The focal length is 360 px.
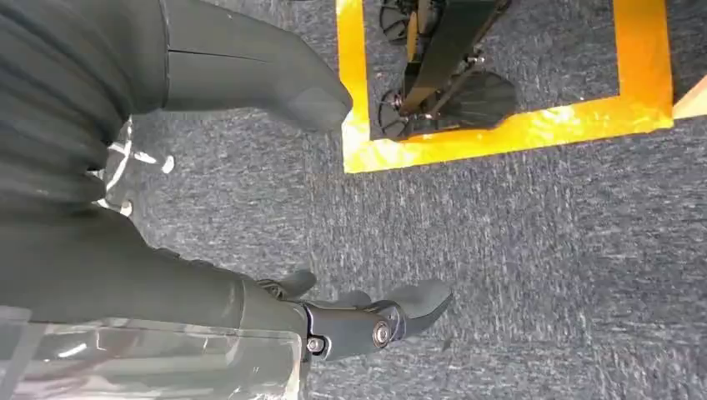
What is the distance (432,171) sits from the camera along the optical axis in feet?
2.313

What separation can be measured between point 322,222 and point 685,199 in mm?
631

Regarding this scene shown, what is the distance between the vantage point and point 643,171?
1.838 feet

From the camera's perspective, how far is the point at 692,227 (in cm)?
53.1

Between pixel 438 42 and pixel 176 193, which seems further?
pixel 176 193

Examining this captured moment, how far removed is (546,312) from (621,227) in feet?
0.594

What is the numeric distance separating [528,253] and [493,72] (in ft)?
1.101

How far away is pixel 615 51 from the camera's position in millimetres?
586

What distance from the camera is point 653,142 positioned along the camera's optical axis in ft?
1.829

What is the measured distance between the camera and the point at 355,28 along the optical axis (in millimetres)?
808

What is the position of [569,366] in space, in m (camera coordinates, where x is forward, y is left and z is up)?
(0.581, -0.351, -0.266)

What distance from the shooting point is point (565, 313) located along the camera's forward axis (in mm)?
589

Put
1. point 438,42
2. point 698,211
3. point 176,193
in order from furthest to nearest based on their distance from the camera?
1. point 176,193
2. point 698,211
3. point 438,42

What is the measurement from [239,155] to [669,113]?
0.868 m

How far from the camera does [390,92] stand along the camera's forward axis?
739 millimetres

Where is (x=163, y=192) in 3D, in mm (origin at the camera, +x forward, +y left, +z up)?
(1049, 554, 29)

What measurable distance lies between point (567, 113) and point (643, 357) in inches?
15.75

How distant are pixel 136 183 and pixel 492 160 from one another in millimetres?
1027

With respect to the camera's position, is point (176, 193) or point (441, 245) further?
point (176, 193)

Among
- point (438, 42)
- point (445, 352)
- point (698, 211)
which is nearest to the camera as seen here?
point (438, 42)

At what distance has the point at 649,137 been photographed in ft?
1.838

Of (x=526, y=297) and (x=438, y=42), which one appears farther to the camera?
(x=526, y=297)

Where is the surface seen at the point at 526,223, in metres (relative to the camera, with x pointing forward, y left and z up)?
(0.624, -0.300, -0.036)
